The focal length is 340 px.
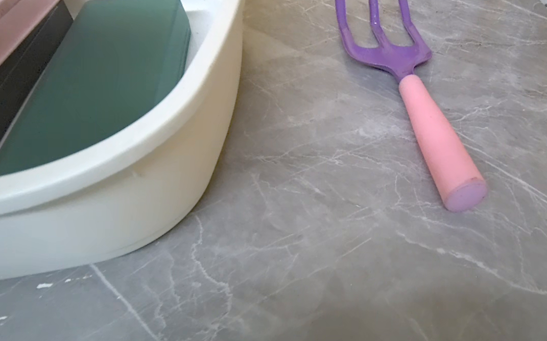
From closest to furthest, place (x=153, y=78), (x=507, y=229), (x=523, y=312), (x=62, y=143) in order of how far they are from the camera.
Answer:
1. (x=523, y=312)
2. (x=507, y=229)
3. (x=62, y=143)
4. (x=153, y=78)

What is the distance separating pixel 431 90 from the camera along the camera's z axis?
0.821 ft

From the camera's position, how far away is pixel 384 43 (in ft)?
0.929

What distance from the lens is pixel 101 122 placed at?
219mm

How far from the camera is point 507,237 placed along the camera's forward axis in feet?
0.556

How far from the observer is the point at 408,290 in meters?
0.164

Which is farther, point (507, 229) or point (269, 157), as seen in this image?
point (269, 157)

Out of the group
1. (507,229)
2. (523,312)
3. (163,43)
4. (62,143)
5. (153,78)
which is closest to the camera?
(523,312)

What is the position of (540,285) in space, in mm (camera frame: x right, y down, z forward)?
(137, 57, 151)

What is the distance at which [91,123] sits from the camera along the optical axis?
0.720ft

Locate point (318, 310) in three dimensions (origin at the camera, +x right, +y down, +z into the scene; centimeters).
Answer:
(2.3, 6.3, 16.7)

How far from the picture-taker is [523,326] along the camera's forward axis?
0.143 metres

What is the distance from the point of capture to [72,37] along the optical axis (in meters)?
0.278

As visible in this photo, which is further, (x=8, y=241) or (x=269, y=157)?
(x=269, y=157)

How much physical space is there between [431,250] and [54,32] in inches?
12.18

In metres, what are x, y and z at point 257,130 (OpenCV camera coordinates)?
(-0.008, -0.025, 0.245)

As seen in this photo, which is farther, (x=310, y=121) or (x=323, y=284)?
(x=310, y=121)

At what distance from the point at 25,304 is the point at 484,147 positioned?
264 millimetres

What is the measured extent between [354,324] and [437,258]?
5.6 centimetres

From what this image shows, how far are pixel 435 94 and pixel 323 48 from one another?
105mm

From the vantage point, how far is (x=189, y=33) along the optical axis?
11.84 inches

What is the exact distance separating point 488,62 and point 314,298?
0.240 m
